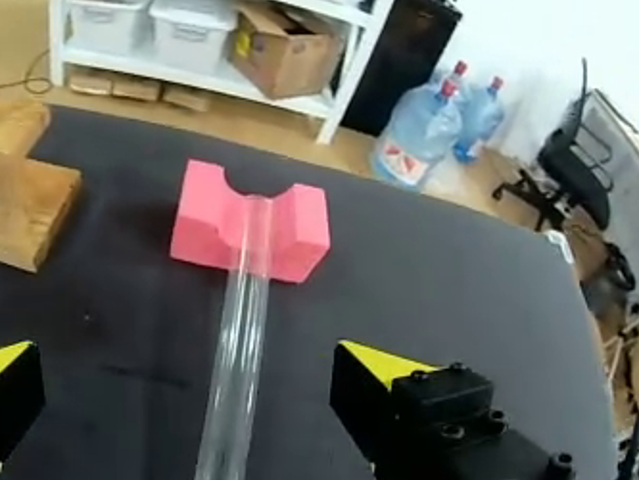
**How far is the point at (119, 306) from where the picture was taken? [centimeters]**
18.4

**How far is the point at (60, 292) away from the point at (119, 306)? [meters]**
0.032

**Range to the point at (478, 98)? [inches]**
70.3

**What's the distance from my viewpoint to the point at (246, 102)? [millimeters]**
1638

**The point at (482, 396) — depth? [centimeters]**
7.9

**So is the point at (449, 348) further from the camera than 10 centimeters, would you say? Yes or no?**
yes

